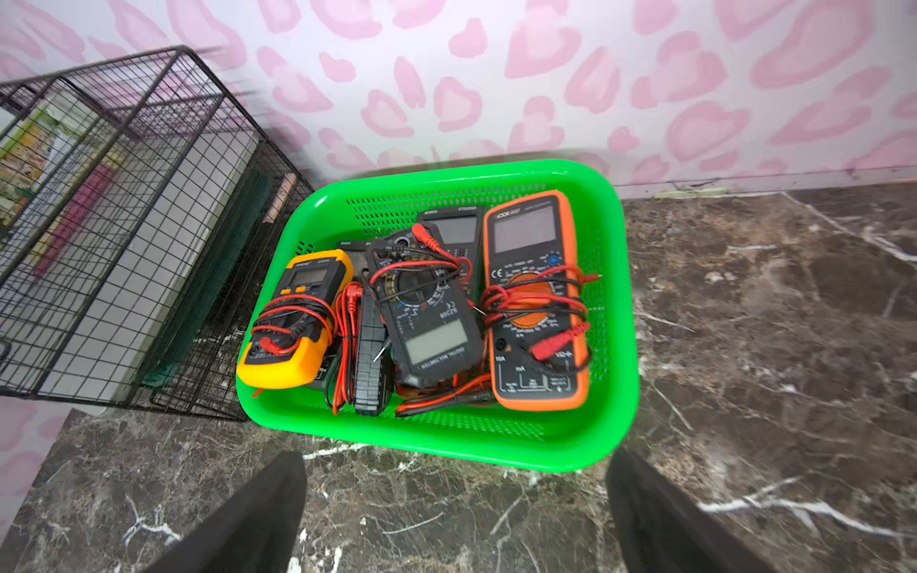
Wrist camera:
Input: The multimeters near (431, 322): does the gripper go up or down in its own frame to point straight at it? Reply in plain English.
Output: For pointing at the multimeters near (431, 322), the required vertical shift in gripper coordinates is down.
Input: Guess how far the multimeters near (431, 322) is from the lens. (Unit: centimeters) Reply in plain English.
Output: Along the camera's viewing axis, the multimeters near (431, 322) are 24.6 cm out.
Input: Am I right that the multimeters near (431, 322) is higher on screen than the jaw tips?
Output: Yes.
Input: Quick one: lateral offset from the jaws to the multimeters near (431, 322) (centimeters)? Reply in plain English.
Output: The left-right offset of the multimeters near (431, 322) with respect to the end effector is 1.9 cm left.
